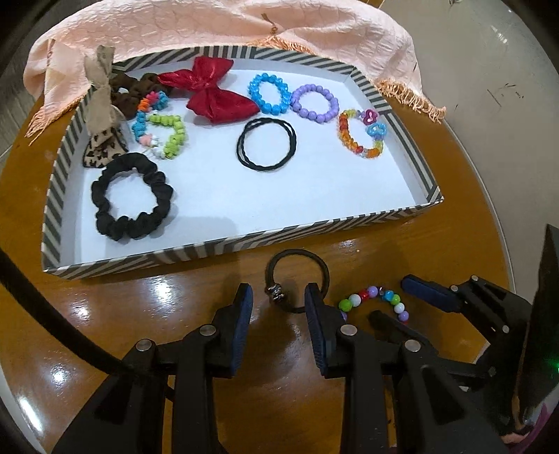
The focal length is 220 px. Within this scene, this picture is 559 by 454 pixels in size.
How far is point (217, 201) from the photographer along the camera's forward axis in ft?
0.476

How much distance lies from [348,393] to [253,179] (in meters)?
0.147

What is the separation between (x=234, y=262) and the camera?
0.137 m

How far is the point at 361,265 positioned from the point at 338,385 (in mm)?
97

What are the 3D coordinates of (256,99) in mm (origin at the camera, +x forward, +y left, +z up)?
(182, 23, 134)

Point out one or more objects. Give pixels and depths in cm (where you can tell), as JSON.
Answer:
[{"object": "peach-pink cloth", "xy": [209, 27]}, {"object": "round wooden desk", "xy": [104, 314], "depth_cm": 10.1}, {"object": "pale grey floor", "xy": [489, 70]}]

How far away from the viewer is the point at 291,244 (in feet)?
0.498

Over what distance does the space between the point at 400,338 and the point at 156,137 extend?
24.4cm

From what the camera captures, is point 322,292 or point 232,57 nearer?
point 322,292

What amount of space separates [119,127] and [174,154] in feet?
0.183

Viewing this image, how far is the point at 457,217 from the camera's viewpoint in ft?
0.767

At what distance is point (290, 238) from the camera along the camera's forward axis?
0.443 feet

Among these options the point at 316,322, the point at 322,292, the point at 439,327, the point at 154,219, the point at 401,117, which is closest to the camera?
the point at 316,322

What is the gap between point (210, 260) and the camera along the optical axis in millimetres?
133

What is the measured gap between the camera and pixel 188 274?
126 millimetres

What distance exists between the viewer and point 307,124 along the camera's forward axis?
0.195 metres

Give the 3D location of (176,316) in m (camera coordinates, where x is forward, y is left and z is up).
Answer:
(0.116, 0.065, -0.051)

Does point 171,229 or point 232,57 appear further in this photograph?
point 232,57
